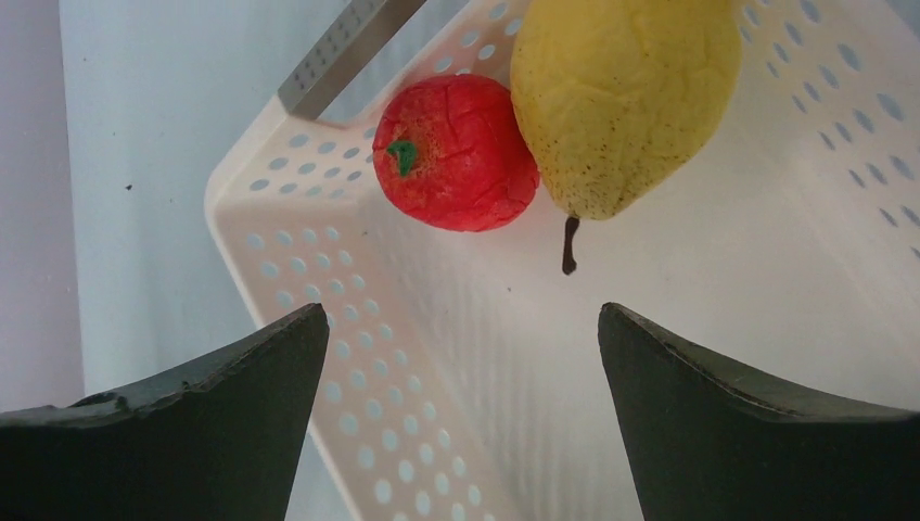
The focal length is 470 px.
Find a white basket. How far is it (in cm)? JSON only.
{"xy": [762, 255], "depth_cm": 17.5}
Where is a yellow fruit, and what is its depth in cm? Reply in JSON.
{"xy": [627, 64], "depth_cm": 12.8}
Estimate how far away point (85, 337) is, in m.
0.41
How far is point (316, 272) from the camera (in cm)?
22.0
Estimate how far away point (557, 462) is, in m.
0.22
